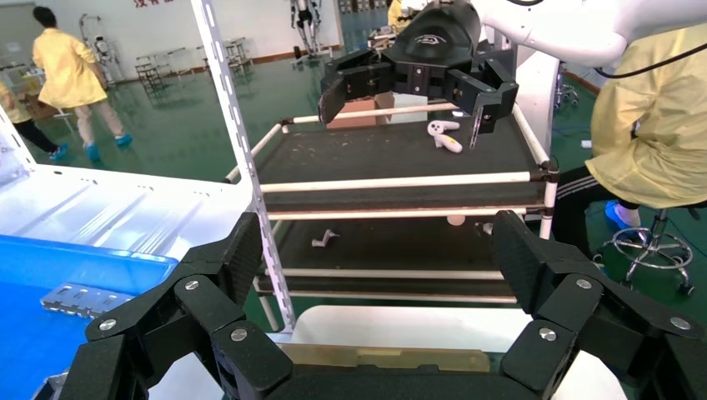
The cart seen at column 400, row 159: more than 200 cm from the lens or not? nope
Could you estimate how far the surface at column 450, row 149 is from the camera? about 144 cm
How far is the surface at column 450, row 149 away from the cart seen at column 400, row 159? about 21 cm
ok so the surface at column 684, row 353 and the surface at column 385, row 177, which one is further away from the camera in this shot the surface at column 385, row 177
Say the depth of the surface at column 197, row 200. about 64 cm
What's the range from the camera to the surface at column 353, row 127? about 168 cm
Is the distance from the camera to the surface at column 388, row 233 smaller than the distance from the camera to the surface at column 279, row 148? nope
